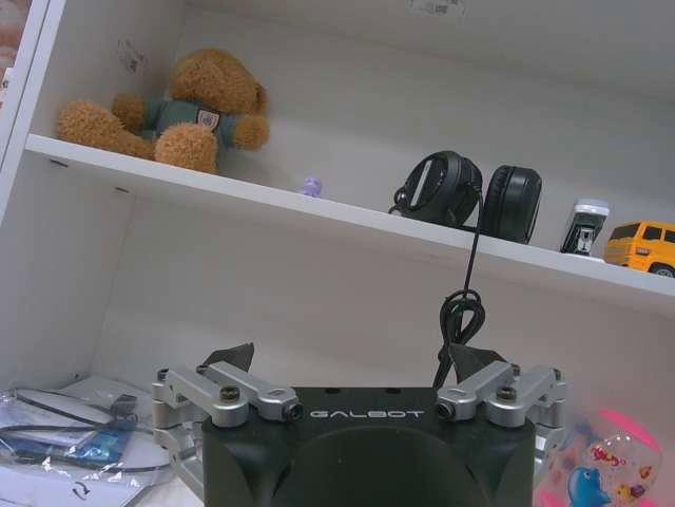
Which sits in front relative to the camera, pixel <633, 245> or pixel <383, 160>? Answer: pixel <633, 245>
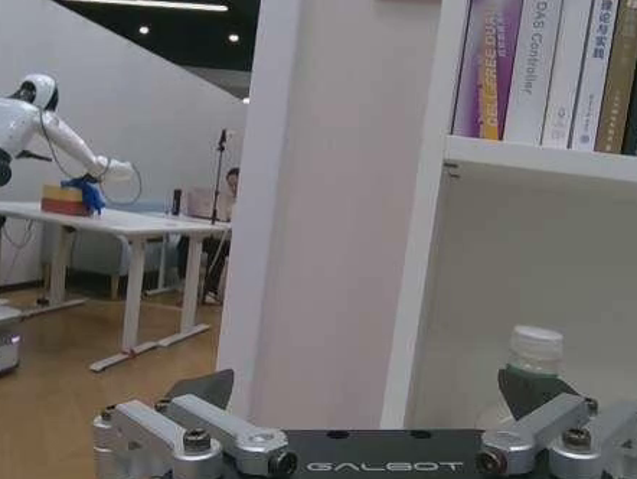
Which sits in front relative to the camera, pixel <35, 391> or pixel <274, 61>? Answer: pixel <274, 61>
